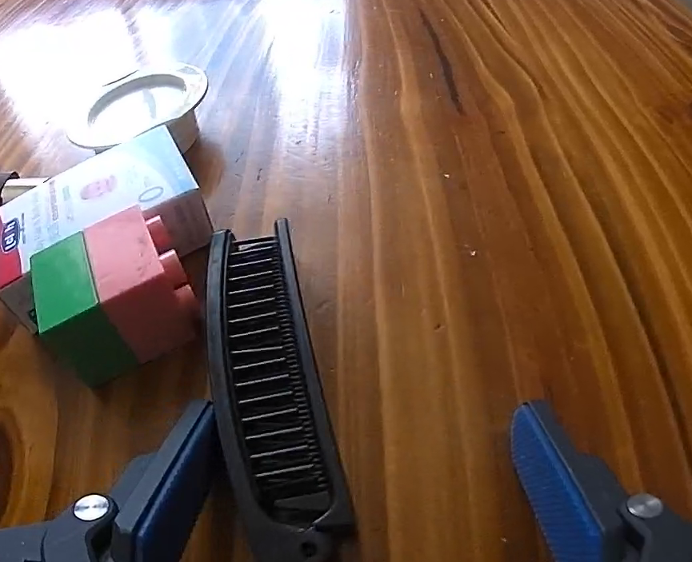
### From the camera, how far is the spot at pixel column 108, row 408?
0.129m.

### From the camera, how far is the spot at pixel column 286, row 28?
0.278m.

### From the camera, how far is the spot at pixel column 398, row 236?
0.166m.

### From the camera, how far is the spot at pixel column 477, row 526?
0.107m.

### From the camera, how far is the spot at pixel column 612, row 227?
0.166m.

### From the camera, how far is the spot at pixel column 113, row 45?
0.289m.

